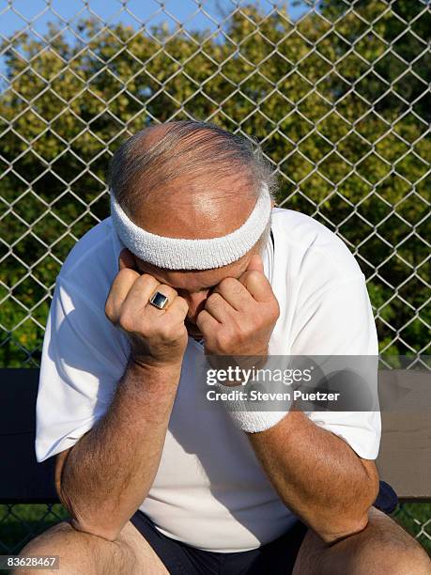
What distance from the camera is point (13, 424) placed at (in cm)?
254

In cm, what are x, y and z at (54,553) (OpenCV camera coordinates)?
(-34, 56, 181)

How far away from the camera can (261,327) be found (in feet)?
5.73

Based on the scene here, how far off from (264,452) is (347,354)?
0.31m

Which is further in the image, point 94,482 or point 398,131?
point 398,131

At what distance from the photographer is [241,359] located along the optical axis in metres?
1.77

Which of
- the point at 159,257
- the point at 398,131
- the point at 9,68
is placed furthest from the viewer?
the point at 398,131

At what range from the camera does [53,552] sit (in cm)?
181

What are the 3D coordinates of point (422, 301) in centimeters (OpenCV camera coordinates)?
(114, 8, 477)

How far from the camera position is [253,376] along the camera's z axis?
1.81 meters

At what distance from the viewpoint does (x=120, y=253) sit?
1879mm

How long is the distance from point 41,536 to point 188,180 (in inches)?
33.2

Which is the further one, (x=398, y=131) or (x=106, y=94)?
(x=398, y=131)

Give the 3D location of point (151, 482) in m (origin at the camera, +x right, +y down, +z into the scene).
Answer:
(-0.14, 0.44, 1.94)

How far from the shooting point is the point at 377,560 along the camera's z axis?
1.78 m

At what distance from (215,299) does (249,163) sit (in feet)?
1.02

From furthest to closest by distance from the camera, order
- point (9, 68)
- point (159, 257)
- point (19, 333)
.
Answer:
point (9, 68) → point (19, 333) → point (159, 257)

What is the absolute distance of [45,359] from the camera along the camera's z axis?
6.76 feet

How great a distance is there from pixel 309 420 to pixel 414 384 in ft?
2.77

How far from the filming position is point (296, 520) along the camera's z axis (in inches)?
85.5

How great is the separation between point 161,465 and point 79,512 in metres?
0.26

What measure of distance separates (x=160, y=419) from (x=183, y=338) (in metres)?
0.21

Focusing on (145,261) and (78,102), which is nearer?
(145,261)
